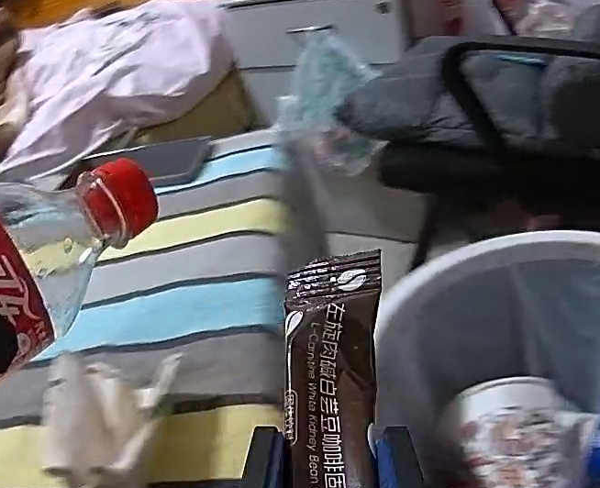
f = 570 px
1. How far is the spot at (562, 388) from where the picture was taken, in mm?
The range from the camera to the spot at (562, 388) is 346 mm.
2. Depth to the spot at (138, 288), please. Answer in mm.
Relative to the camera, the spot at (138, 288) sits at a depth of 362 mm.
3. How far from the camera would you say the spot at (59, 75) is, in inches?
Seen from the camera, the spot at (59, 75) lies at a depth of 49.5 in.
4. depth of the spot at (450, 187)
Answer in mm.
The spot at (450, 187) sits 668 mm from the camera.
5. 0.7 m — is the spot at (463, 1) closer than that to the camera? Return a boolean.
false
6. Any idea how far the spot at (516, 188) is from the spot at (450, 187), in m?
As the crow flies, the spot at (516, 188) to the spot at (450, 187) is 0.089 m.
